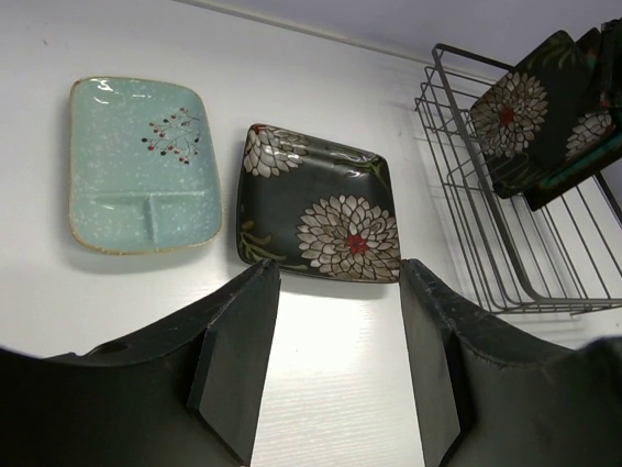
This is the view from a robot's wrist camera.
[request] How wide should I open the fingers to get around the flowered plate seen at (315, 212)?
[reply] 7.5 inches
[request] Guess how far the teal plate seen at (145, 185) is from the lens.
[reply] 16.8 inches
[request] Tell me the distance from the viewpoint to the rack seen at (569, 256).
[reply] 27.0 inches
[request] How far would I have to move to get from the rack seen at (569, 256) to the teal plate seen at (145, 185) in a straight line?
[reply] 24.3 inches
